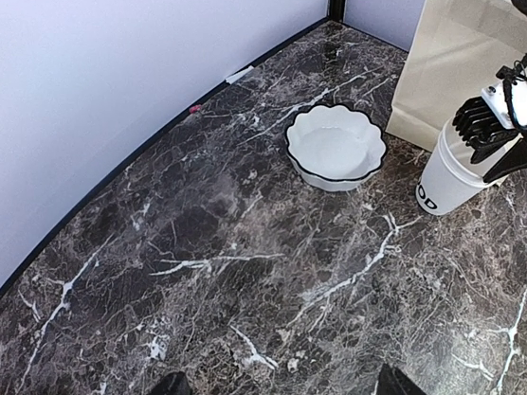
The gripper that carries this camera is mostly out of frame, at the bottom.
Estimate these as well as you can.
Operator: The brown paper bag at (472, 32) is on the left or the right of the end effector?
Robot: right
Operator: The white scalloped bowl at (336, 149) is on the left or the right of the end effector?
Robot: right
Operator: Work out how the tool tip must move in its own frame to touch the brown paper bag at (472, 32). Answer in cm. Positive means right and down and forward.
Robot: (21.2, -16.1, 27.2)
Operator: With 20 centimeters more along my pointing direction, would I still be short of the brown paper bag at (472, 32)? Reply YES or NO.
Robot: YES.
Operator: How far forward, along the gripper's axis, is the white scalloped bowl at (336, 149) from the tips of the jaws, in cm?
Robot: 39.6
